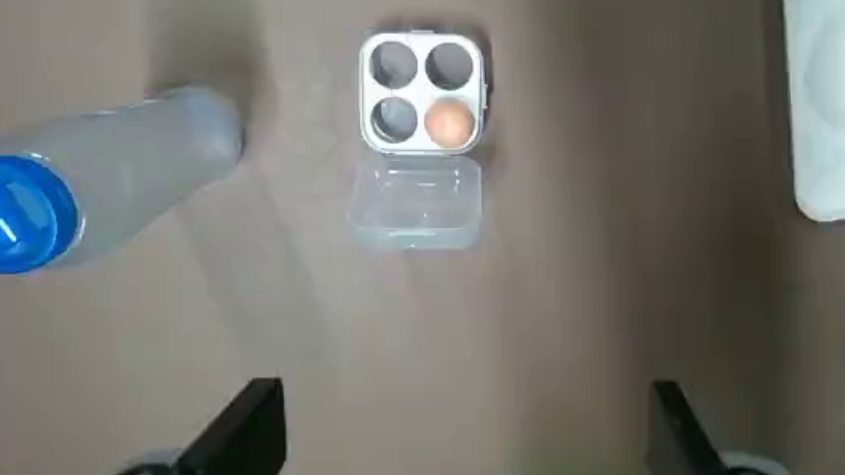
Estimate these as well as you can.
Q: Tell me if the four-cell egg carton at (416, 200) would slide into a 13 cm opening without touching the sides.
A: Yep
Q: To grasp the egg box at (413, 72), what opening width is needed? Use a full sentence.
A: To grasp the egg box at (413, 72), the gripper must open about 10.7 cm.
